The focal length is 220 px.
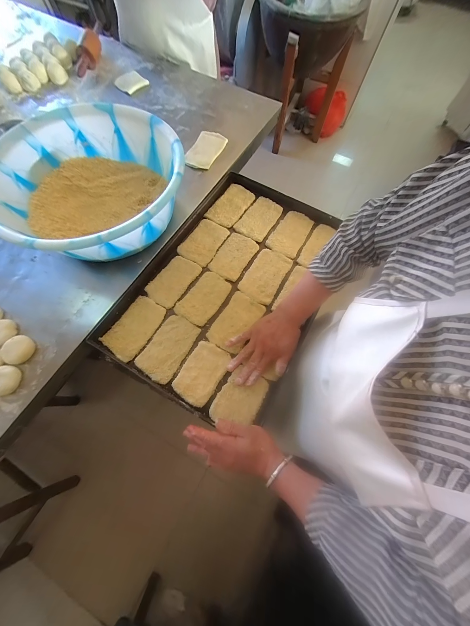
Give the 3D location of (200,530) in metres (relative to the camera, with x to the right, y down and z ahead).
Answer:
(-0.200, 1.251, 1.246)

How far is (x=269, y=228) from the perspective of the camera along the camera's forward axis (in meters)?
0.61

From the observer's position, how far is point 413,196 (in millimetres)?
280

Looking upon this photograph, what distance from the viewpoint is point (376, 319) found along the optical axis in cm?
25.6

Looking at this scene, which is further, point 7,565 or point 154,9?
point 7,565

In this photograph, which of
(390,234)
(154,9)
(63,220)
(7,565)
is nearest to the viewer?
(390,234)

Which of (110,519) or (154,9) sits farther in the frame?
(110,519)

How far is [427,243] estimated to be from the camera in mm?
230

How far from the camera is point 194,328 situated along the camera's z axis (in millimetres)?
517

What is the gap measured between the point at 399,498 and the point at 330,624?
0.93 m

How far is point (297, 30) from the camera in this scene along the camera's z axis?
1.19 metres

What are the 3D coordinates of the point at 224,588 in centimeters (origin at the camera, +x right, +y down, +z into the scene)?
(-5.1, 136.4, 107.1)

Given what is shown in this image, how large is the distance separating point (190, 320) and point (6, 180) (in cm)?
49.9

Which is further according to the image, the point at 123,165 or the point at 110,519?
the point at 110,519

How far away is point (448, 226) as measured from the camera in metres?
0.21

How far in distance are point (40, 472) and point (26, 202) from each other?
49.76 inches

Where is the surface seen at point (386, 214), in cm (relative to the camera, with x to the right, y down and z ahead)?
(21.1, -13.8, 30.2)

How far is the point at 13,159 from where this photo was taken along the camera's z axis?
0.48 meters

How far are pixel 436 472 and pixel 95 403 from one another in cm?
146.8

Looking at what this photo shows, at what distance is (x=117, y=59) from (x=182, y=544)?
2225 millimetres

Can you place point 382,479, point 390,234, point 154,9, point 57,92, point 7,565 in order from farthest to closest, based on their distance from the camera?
1. point 7,565
2. point 57,92
3. point 154,9
4. point 390,234
5. point 382,479

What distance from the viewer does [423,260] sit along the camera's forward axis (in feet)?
0.77

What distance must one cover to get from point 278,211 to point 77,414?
54.90 inches
